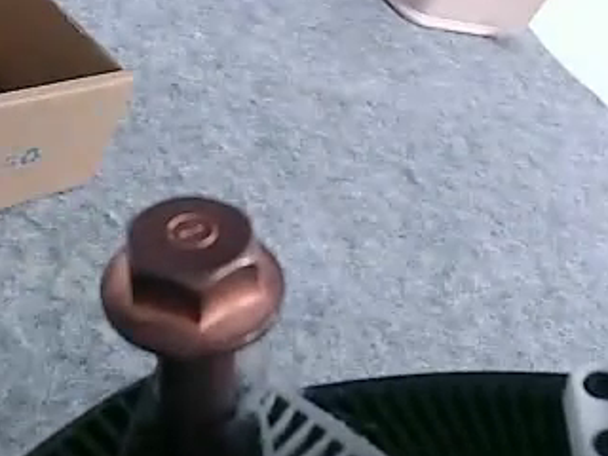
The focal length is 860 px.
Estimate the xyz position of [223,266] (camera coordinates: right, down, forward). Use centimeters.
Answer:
(-0.9, 0.5, 9.9)

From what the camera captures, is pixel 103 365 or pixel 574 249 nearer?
pixel 103 365

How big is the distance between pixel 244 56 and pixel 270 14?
6.0cm

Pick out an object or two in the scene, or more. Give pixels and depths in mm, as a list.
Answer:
- copper-coloured bolt (190,278): 98 mm

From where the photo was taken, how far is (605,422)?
0.458 feet

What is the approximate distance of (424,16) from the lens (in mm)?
595

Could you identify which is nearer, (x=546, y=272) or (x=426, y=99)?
(x=546, y=272)

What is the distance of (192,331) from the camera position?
10.1 centimetres

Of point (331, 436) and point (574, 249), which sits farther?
point (574, 249)

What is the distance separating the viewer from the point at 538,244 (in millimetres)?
434

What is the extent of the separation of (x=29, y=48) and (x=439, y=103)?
25.3 cm

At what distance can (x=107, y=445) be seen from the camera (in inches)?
4.37

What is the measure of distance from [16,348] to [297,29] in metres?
0.29

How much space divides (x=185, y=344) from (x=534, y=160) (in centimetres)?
43.2

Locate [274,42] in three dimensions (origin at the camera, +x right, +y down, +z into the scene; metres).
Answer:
(-0.016, -0.097, 0.454)

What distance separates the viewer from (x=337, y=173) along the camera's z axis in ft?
1.27

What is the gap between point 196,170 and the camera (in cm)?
34.0

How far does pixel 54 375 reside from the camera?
0.23 m
